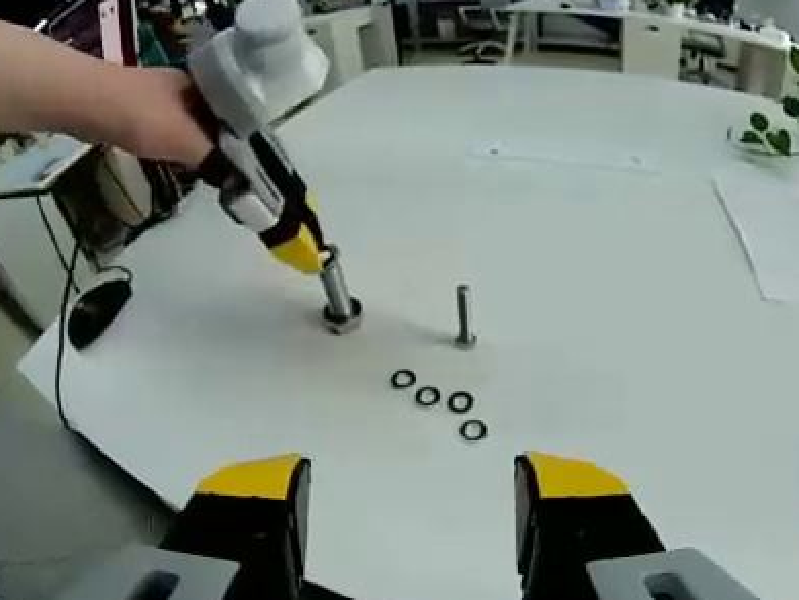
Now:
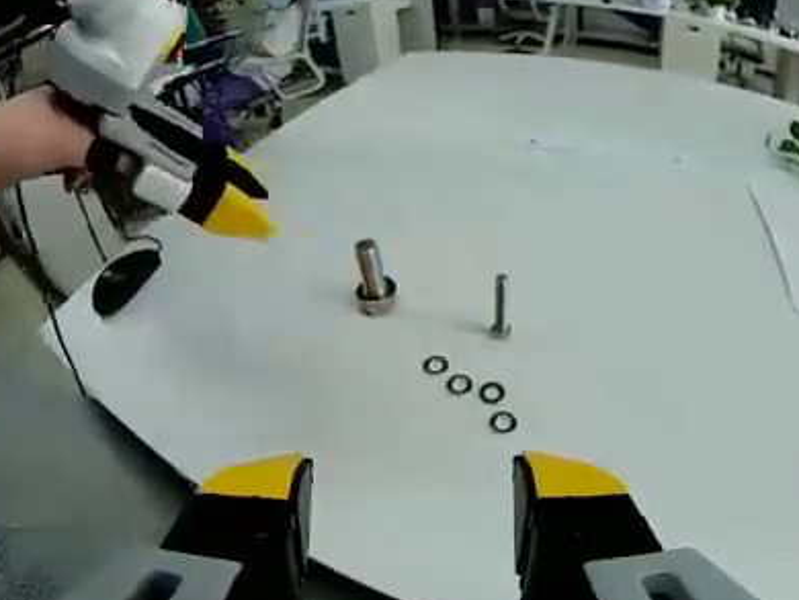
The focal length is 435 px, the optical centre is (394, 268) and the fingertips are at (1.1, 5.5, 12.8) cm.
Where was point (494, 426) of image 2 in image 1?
[465, 435]
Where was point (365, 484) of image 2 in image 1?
[348, 497]
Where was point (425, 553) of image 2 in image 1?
[406, 563]
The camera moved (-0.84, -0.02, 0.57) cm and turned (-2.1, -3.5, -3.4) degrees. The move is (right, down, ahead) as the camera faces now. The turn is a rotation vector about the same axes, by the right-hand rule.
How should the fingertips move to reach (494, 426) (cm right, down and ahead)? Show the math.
In image 1: (465, 435)
Lens distortion: too large to triangulate
Estimated depth ≈ 27.6 cm
Right of the camera ≈ 6.8 cm
Down from the camera ≈ 10.8 cm
From the fingertips = (right, down, depth) - fingertips = (6.8, 10.8, 27.6) - (1.1, 5.5, 12.8) = (5.7, 5.3, 14.8) cm
Is that point where the fingertips would close? no
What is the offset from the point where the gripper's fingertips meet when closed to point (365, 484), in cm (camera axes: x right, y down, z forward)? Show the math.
In image 1: (348, 497)
Lens distortion: too large to triangulate
Estimated depth ≈ 25.9 cm
Right of the camera ≈ -1.9 cm
Down from the camera ≈ 14.1 cm
From the fingertips = (right, down, depth) - fingertips = (-1.9, 14.1, 25.9) - (1.1, 5.5, 12.8) = (-3.0, 8.6, 13.1) cm
Is that point where the fingertips would close? no
